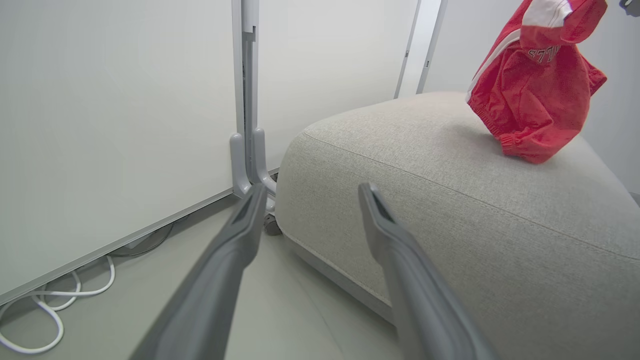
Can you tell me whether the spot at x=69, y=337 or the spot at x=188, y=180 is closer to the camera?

The spot at x=69, y=337.

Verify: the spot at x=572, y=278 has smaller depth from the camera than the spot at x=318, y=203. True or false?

True.

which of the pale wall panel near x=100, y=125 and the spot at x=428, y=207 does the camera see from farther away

The pale wall panel near x=100, y=125.

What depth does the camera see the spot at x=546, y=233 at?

10.1 in.

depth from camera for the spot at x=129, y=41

15.7 in.

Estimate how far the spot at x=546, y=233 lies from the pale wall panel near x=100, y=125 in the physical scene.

26.2 in.

